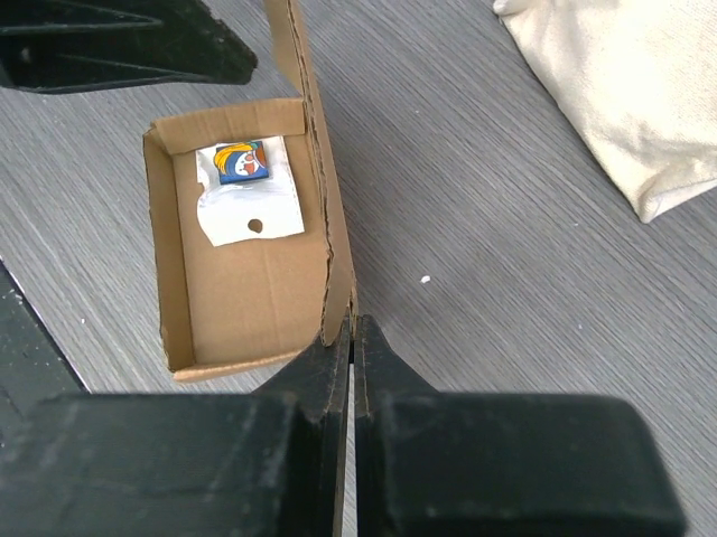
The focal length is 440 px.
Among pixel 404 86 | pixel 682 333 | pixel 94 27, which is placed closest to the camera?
pixel 94 27

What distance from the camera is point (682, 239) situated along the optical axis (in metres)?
0.221

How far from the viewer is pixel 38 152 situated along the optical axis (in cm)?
27.9

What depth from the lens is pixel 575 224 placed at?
22.9cm

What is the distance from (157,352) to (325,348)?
18.3 cm

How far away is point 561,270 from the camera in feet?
0.745

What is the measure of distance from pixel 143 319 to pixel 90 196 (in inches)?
3.41

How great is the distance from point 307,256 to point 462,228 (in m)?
0.084

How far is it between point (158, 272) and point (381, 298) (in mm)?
114

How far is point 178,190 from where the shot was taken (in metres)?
0.235

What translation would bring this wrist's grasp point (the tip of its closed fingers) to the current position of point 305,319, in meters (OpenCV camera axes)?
(-0.025, 0.008, 0.072)

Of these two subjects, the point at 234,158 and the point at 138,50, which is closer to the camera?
the point at 138,50

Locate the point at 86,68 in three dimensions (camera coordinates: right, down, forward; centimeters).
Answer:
(-9.4, -6.8, 14.9)

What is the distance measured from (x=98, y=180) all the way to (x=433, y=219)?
8.14 inches

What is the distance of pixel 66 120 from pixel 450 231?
253 mm

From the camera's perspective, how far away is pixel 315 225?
0.760 feet

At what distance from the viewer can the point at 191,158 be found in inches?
9.26

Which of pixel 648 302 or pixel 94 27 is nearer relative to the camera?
pixel 94 27

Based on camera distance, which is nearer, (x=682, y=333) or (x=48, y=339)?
(x=682, y=333)

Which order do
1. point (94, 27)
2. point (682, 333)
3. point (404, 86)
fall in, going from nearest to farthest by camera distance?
point (94, 27) < point (682, 333) < point (404, 86)

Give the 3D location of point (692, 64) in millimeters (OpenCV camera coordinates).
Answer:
(128, -78, 167)

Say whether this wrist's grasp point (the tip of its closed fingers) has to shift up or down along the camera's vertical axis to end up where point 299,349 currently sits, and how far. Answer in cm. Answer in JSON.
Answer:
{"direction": "down", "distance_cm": 2.3}

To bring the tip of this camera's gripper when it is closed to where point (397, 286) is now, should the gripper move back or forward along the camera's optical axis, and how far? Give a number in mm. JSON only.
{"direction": "forward", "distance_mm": 88}

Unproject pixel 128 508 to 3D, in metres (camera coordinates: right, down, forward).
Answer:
(-0.016, 0.016, 0.029)

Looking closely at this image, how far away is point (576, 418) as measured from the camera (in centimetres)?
3.4

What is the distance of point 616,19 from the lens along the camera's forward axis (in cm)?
17.8

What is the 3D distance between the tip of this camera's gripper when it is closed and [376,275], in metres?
0.092
